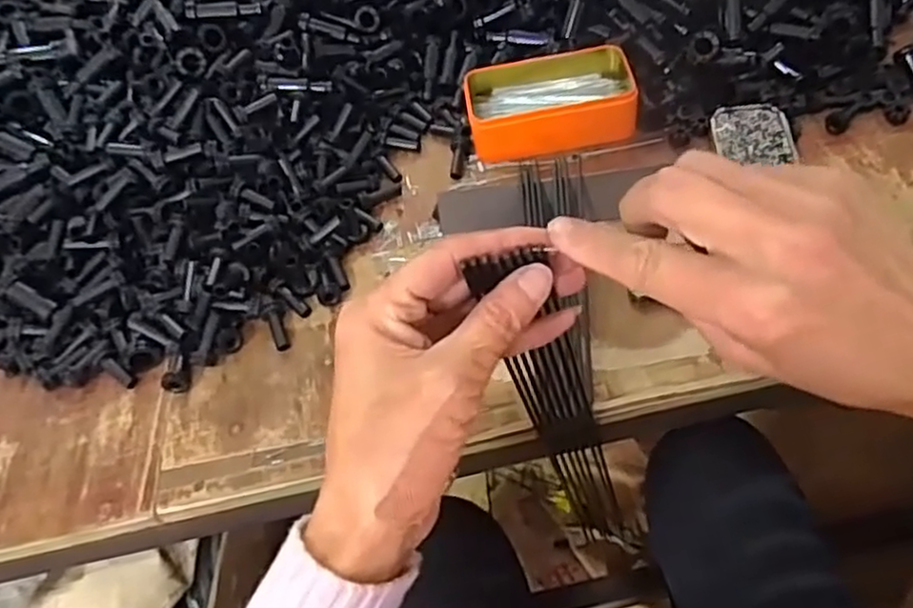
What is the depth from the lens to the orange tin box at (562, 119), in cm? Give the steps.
Edge pixels: (467, 120), (638, 88)
Physical size across the line of sight ~ 15.5 cm
Size in pixels = sqrt((638 - 467)**2 + (120 - 88)**2) = 174 px
Focal length ~ 720 px
Depth = focal length * physical size / size in pixels = 720 * 15.5 / 174 = 64.1 cm
